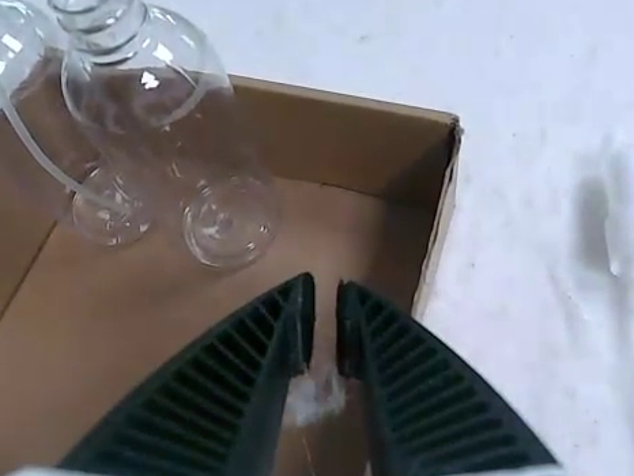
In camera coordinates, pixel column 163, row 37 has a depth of 15.4 centimetres.
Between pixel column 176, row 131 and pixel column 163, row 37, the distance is 2.7 centimetres.
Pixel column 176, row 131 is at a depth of 17.2 centimetres.
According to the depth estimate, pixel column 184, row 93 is 16.2 centimetres from the camera.
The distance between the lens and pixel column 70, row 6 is 13.7 centimetres.
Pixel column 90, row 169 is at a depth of 23.9 centimetres.
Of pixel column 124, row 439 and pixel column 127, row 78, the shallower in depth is pixel column 124, row 439.
